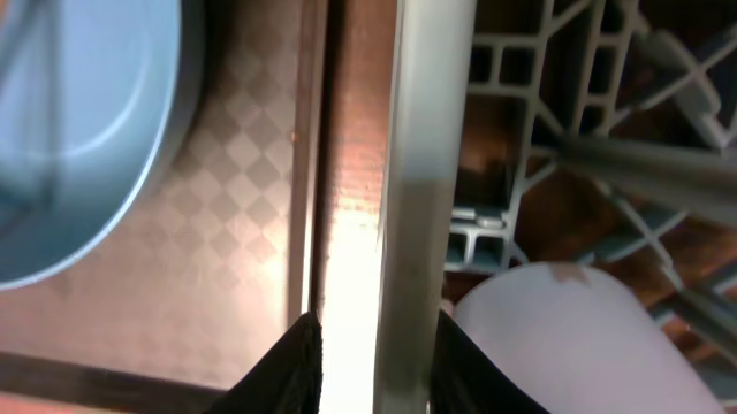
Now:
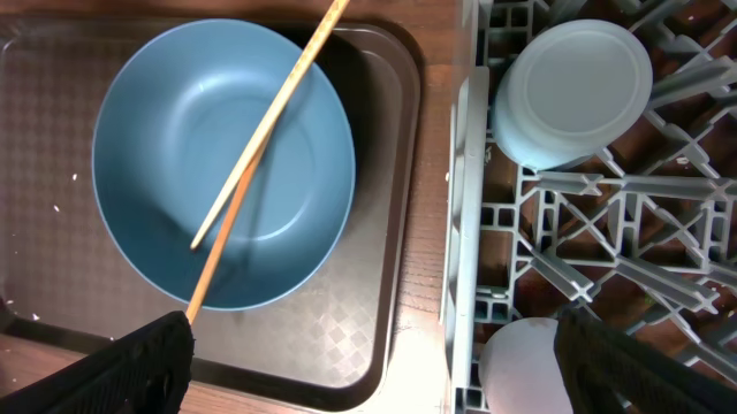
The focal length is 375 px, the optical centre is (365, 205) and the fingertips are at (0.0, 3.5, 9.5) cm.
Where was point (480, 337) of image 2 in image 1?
[448, 290]
